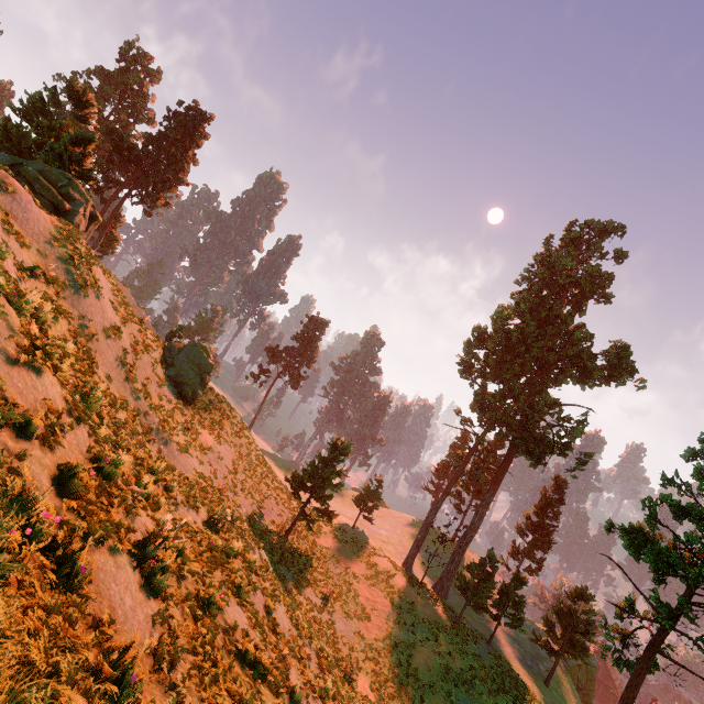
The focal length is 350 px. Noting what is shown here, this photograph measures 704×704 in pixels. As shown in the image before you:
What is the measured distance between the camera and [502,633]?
3409cm

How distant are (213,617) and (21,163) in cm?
2240

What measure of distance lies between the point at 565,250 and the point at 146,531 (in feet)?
147

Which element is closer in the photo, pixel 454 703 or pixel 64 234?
pixel 64 234

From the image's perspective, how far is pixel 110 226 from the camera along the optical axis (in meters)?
44.5

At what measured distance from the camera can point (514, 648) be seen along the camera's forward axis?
3259cm

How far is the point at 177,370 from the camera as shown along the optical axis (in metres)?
23.4

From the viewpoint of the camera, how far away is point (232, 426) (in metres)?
29.4

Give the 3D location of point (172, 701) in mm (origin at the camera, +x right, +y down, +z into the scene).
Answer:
(-2399, 4659, 4695)

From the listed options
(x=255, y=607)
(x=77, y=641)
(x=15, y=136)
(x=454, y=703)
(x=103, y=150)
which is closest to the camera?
(x=77, y=641)

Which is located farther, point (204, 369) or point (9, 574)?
point (204, 369)

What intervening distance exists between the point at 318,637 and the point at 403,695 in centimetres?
617

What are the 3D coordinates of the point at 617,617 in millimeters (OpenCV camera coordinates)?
(14610, 14610, 19359)

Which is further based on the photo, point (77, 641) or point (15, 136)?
point (15, 136)

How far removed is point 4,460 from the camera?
423 cm

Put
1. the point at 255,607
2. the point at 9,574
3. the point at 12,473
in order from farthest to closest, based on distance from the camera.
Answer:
the point at 255,607 > the point at 12,473 > the point at 9,574

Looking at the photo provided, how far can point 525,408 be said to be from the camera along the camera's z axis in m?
32.7

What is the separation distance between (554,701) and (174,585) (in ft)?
126

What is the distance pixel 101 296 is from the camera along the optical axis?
16156 mm

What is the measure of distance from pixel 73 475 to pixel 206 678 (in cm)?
386

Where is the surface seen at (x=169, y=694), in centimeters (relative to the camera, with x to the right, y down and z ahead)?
(-245, 460, 473)

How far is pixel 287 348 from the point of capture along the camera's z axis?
6078 centimetres

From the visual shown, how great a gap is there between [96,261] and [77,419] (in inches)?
571
